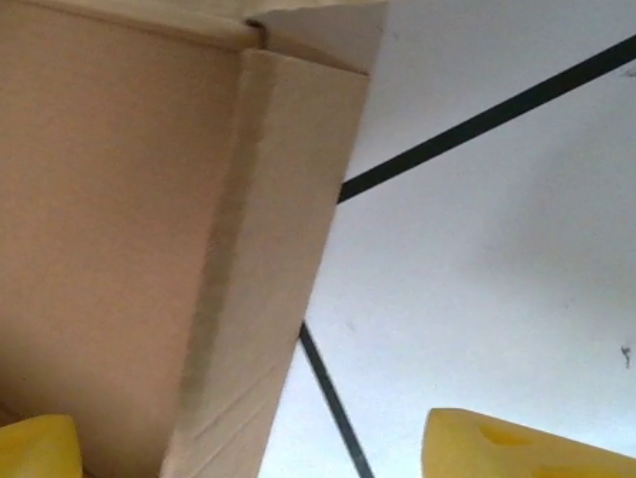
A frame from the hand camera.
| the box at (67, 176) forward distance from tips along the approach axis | 4 in |
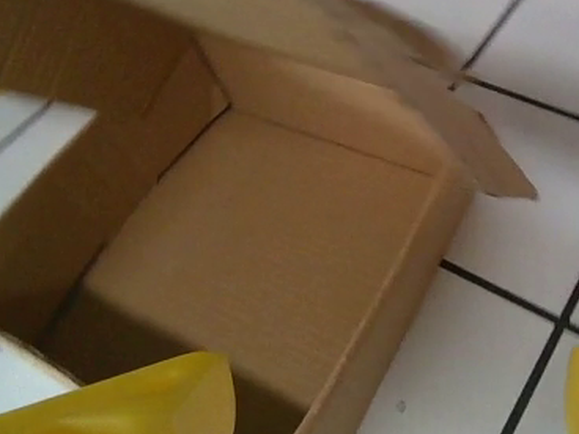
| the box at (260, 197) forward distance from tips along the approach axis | 7 in |
